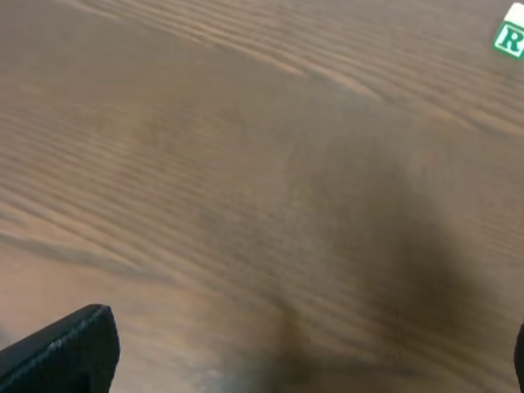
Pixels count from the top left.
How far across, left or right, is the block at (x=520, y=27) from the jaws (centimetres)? About 17.1 centimetres right, I think.
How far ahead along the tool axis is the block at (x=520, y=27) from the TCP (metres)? About 0.306 metres along the axis.
